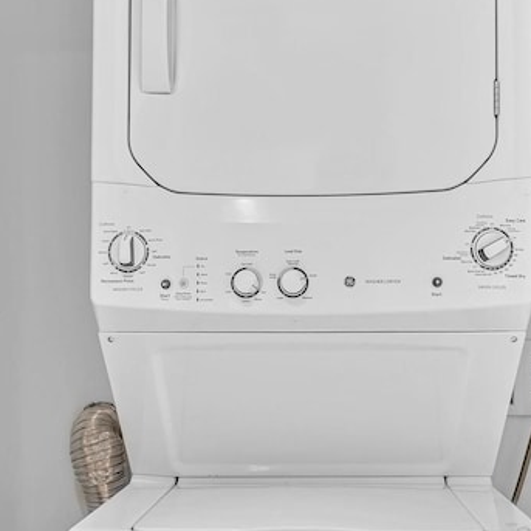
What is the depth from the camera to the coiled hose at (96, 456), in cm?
146.3
